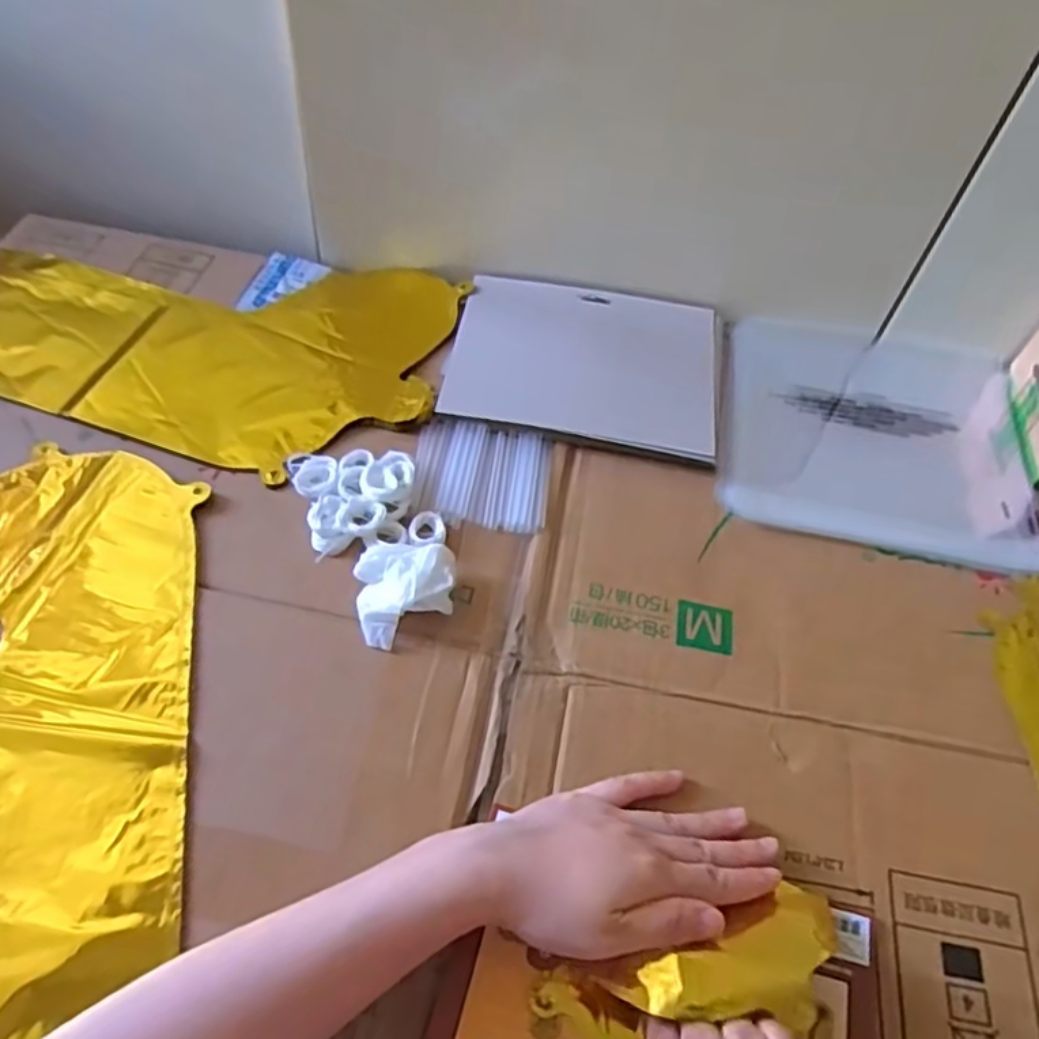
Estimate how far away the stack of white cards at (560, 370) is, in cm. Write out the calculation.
Opposite edges: (453, 338), (719, 388)
Actual size ≈ 19.9 cm
Size in pixels = √((719 − 453)² + (388 − 338)²) = 271 px
Focal length ≈ 780 px
Depth = focal length × actual size / size in pixels = 780 × 19.9 / 271 = 57.3 cm
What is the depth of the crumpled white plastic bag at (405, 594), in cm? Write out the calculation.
Opposite edges: (385, 545), (385, 651)
Actual size ≈ 6.0 cm
Size in pixels = 651 − 545 = 106 px
Depth = focal length × actual size / size in pixels = 780 × 6.0 / 106 = 44.2 cm
